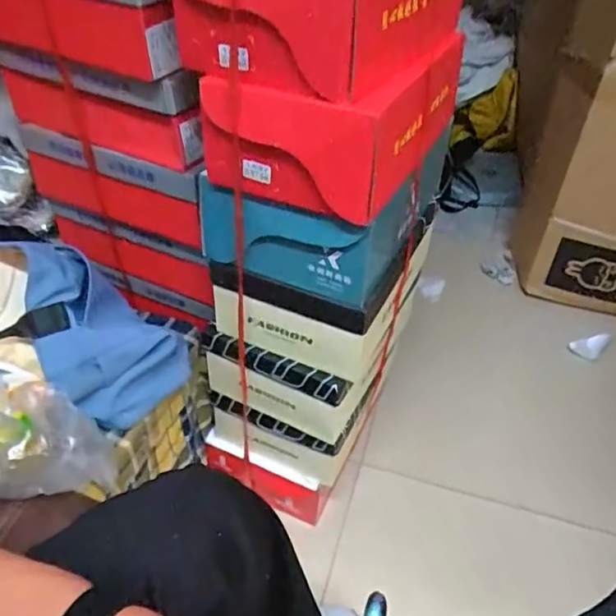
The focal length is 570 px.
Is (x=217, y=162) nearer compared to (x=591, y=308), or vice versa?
(x=217, y=162)

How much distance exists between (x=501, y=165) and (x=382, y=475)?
114.8 cm

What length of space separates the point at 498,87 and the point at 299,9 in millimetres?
1558

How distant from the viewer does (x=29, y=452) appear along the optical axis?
0.496 m

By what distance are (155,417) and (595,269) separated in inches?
41.21

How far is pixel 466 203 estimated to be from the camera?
1.709 m

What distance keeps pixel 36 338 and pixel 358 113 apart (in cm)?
40.9

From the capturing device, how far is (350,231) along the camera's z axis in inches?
22.50

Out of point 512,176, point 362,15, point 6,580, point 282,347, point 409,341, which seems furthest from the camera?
point 512,176

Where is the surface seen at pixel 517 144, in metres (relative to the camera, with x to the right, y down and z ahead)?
(0.632, -0.493, 1.702)

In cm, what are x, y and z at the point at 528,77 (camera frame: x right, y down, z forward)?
(73.3, -76.5, 187.8)

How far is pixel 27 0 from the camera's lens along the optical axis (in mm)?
646

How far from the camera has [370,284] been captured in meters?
0.635

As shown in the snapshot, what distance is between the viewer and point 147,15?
57.5cm

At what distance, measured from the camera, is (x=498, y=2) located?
1.784m

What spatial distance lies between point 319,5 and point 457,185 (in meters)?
1.429

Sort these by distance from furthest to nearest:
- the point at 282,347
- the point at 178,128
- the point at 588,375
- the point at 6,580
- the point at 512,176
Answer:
the point at 512,176, the point at 588,375, the point at 282,347, the point at 178,128, the point at 6,580

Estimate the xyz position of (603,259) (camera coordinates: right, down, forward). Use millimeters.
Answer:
(665, -108, 1273)

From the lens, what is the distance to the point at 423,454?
1285 mm

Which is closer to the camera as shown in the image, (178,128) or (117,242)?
(178,128)

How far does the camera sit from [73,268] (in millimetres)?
686

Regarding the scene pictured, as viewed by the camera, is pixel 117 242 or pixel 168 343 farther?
pixel 117 242

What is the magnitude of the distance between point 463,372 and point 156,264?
817mm
